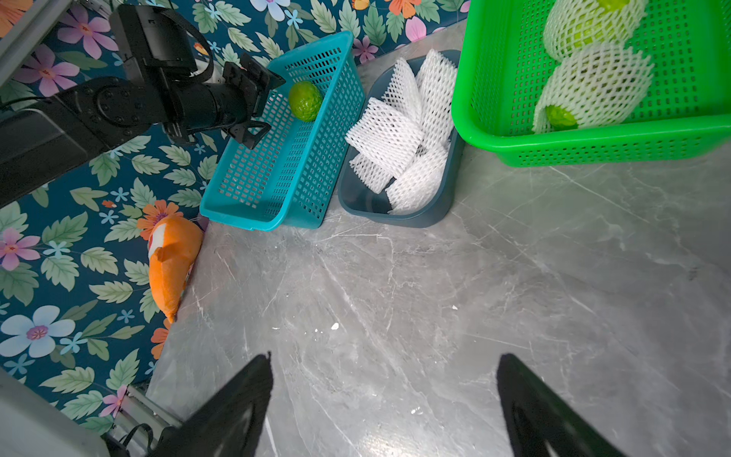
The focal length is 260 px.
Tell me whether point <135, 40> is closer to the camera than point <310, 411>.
Yes
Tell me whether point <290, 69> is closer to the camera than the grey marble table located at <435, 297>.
No
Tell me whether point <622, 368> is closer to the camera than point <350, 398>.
Yes
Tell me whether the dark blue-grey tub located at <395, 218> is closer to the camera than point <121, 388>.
Yes
